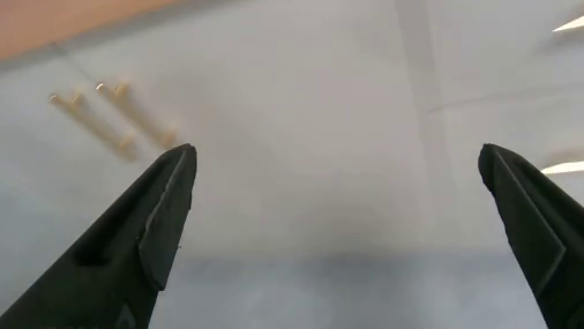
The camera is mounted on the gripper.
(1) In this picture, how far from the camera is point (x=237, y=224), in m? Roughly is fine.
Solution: Point (x=237, y=224) lies at roughly 0.85 m from the camera.
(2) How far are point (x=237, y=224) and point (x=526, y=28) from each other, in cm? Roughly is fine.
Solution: Measured point to point, point (x=237, y=224) and point (x=526, y=28) are 66 cm apart.
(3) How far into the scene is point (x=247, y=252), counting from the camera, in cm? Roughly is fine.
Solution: Relative to the camera, point (x=247, y=252) sits at a depth of 99 cm.
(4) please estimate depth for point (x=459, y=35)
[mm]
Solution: Relative to the camera, point (x=459, y=35) sits at a depth of 390 mm.
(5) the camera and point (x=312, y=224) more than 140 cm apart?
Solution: no
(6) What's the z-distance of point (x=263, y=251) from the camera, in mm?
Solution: Relative to the camera, point (x=263, y=251) sits at a depth of 970 mm.
